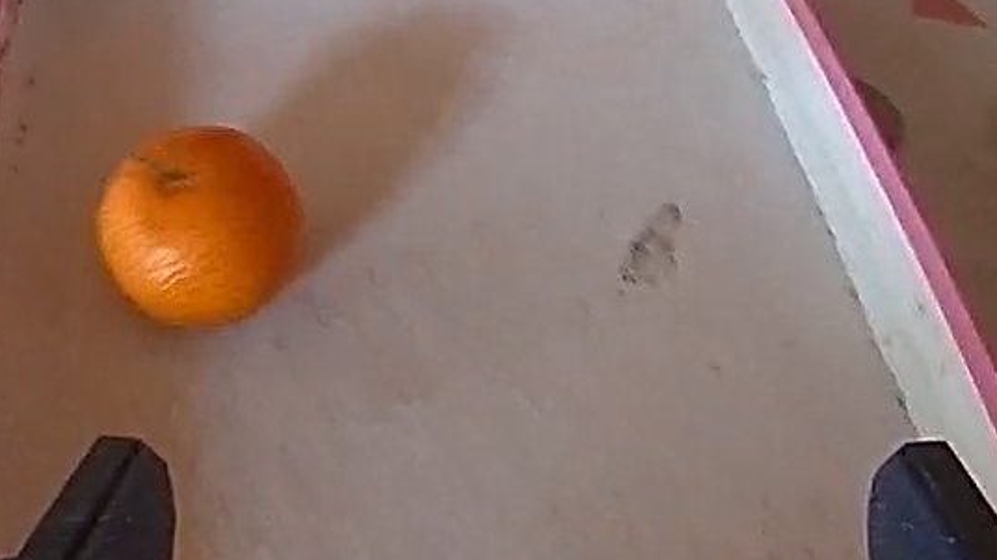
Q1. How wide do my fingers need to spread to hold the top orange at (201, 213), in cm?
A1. Looks like 3.9 centimeters.

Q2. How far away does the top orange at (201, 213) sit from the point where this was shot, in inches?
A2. About 8.0 inches.

